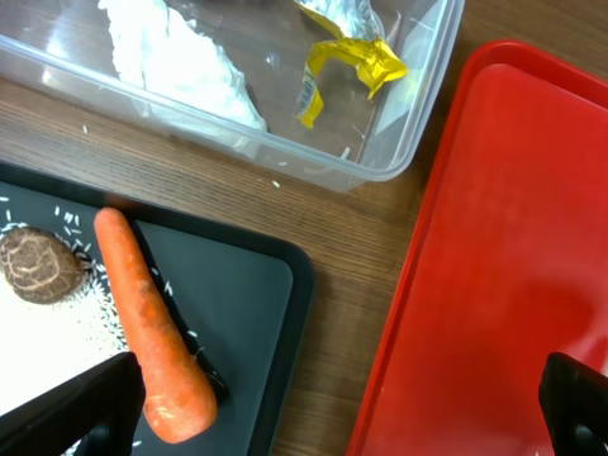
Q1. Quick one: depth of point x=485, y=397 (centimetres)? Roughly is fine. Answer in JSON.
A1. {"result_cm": 30}

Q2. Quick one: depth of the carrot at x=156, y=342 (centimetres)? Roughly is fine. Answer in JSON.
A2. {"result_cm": 25}

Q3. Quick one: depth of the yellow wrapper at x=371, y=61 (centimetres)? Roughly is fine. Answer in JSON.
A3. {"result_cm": 28}

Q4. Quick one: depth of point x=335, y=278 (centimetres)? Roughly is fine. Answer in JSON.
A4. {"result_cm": 30}

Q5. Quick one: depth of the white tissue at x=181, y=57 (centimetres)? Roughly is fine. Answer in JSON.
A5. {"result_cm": 25}

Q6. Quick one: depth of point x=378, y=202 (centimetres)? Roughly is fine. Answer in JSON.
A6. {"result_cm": 31}

